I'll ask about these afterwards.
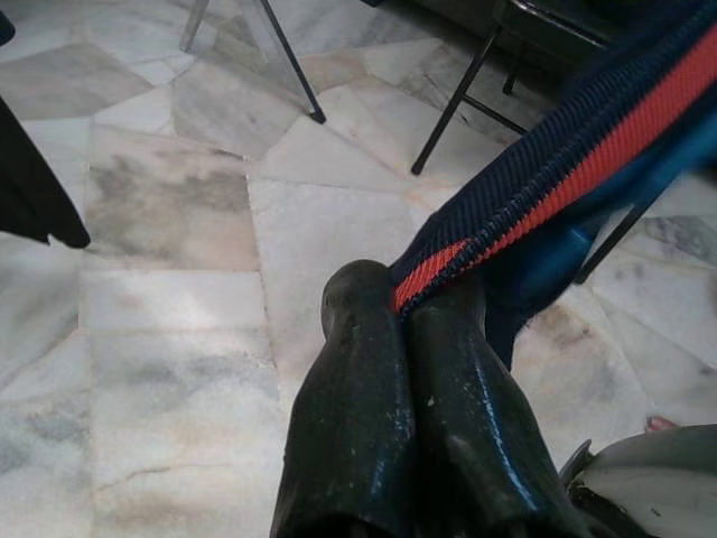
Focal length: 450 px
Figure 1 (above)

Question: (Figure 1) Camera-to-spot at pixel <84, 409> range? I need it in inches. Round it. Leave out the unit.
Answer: 26

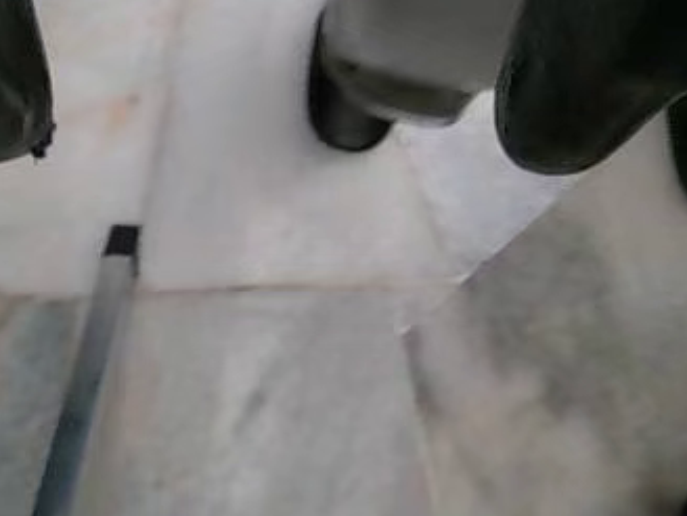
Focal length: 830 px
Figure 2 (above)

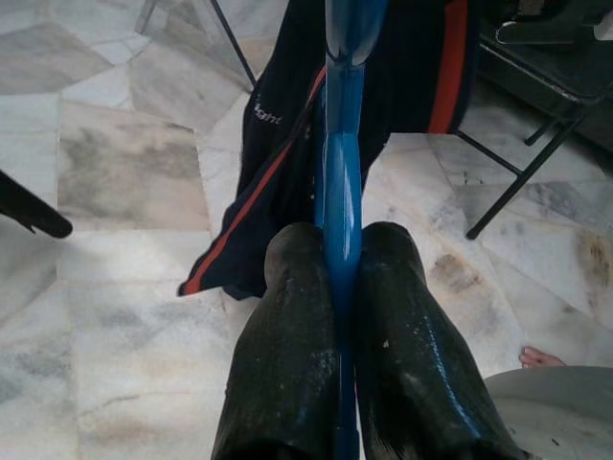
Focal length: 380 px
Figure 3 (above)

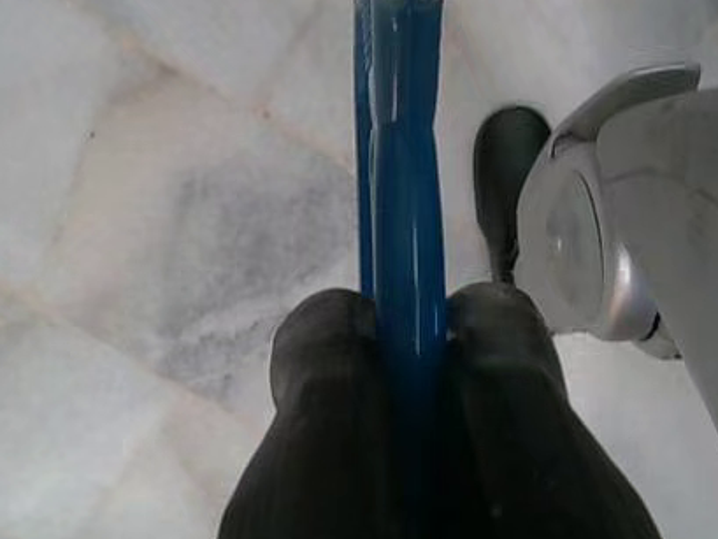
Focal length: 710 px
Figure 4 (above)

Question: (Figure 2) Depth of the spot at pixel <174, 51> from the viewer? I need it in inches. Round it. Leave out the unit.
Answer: 23

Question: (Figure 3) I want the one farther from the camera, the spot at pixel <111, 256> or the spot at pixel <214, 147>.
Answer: spot at pixel <214, 147>

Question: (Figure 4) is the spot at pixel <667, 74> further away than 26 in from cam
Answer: no

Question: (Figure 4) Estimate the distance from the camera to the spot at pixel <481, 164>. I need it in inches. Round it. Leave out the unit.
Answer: 23

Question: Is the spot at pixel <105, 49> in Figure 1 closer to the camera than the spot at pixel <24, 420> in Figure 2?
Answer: no

